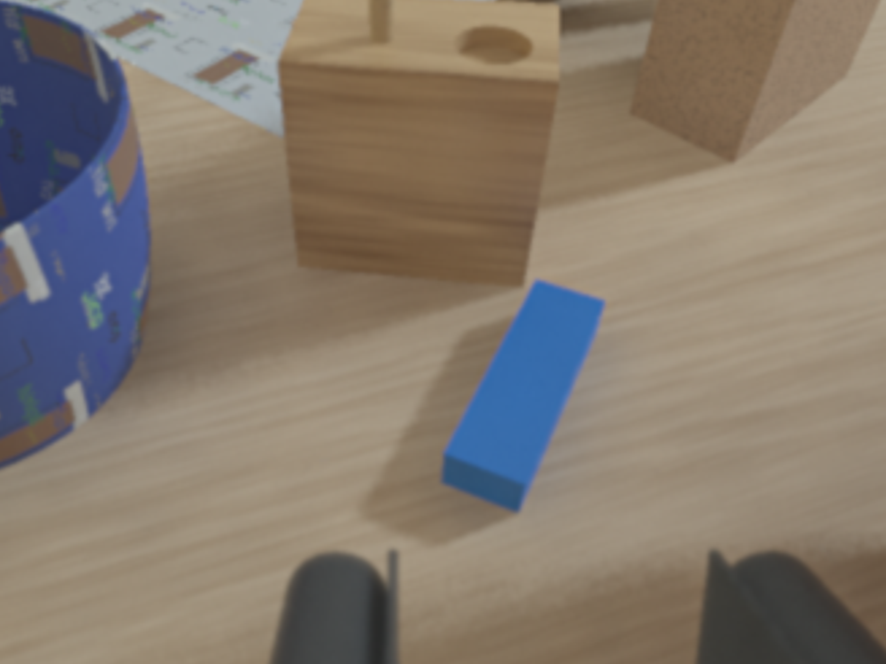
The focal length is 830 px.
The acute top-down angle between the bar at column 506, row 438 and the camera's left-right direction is 67°.
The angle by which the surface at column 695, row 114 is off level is 90°.
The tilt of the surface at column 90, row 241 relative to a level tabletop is 87°.
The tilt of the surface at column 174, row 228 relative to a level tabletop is 0°.
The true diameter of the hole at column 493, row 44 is 2.0cm.
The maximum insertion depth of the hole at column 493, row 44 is 0.6cm.
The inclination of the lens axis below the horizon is 46°.
